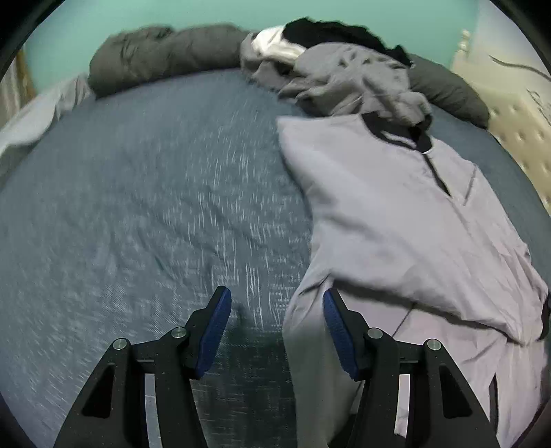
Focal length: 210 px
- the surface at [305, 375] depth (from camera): 126 millimeters
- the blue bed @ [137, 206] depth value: 189 millimeters
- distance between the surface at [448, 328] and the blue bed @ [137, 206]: 324 millimeters
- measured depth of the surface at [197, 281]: 155 millimeters
